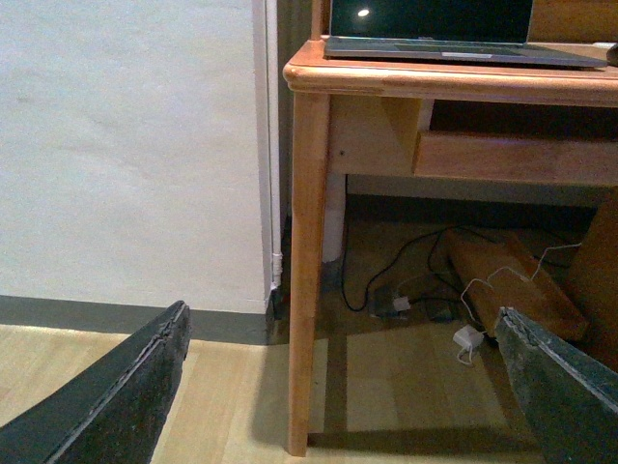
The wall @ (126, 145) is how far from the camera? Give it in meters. 0.747 meters
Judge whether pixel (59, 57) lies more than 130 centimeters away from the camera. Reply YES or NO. NO
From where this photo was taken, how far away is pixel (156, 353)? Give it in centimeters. 8.1 centimeters
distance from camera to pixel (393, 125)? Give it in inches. 17.5 inches
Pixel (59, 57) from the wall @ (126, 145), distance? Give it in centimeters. 17.7 centimeters
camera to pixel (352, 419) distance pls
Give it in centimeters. 84.7 centimeters
